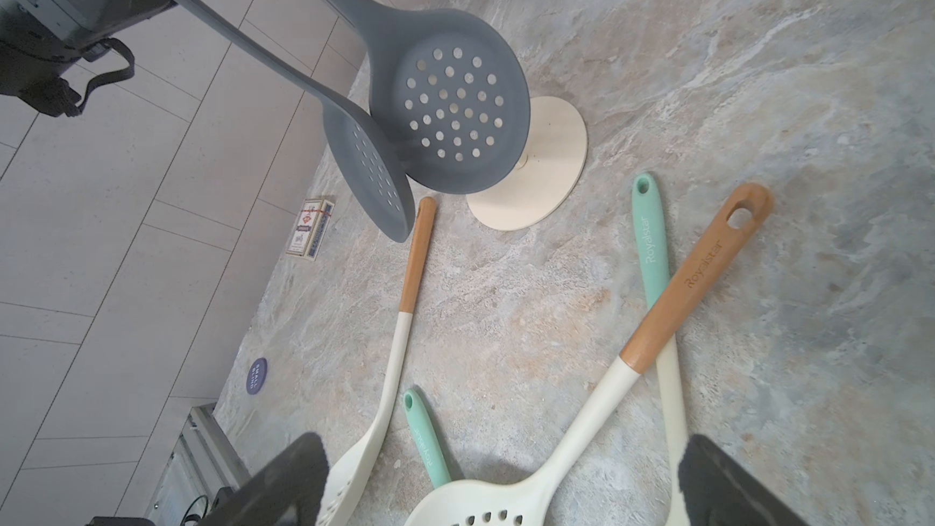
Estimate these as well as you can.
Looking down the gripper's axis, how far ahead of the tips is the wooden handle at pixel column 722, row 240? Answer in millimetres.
Approx. 131 mm.
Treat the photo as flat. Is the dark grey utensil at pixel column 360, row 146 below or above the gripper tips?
Above.
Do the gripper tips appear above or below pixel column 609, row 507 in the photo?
Above.
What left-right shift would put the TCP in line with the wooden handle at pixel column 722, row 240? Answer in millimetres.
130 mm right.
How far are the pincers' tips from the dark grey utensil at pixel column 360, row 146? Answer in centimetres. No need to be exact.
Approx. 19 cm.
